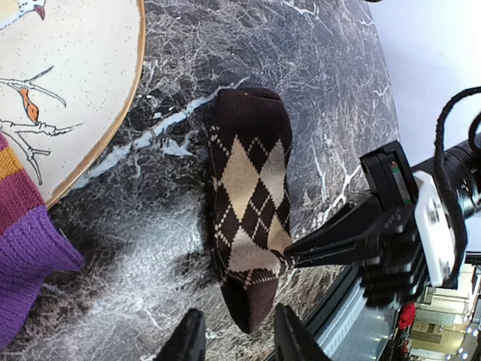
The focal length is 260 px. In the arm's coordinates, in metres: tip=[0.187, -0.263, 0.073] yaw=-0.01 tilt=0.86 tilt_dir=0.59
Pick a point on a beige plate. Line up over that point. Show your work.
Beige plate: pixel (72, 53)
Where the gripper would land: (159, 275)
Offset right in the image ≈ -0.054 m
Offset up in the image ≈ 0.113 m
Image right, in the arm's axes = (cos(yaw), sin(yaw)) = (cos(-0.01), sin(-0.01)) = (1.000, -0.010)
Image up, in the arm's axes = (-sin(yaw), cos(yaw)) = (0.010, 1.000)
Move = offset right * image right + offset up * image up = -0.054 * (1.000, -0.010) + 0.113 * (0.010, 1.000) = (-0.053, 0.114) m
Goal = tip + move = (0.187, -0.263) + (-0.053, 0.114) = (0.134, -0.149) m
Distance to move = sqrt((-0.053)^2 + 0.114^2) = 0.126 m
Lined up before the move (within 0.02 m)? 0.126 >= 0.02, so no
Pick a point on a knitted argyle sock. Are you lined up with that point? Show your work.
Knitted argyle sock: pixel (251, 133)
Where the gripper would land: (159, 275)
Offset right in the image ≈ 0.062 m
Offset up in the image ≈ 0.086 m
Image right, in the arm's axes = (cos(yaw), sin(yaw)) = (cos(-0.01), sin(-0.01)) = (1.000, -0.010)
Image up, in the arm's axes = (-sin(yaw), cos(yaw)) = (0.010, 1.000)
Move = offset right * image right + offset up * image up = 0.062 * (1.000, -0.010) + 0.086 * (0.010, 1.000) = (0.063, 0.085) m
Goal = tip + move = (0.187, -0.263) + (0.063, 0.085) = (0.250, -0.178) m
Distance to move = sqrt(0.063^2 + 0.085^2) = 0.106 m
Lined up (within 0.02 m)? 0.106 >= 0.02, so no
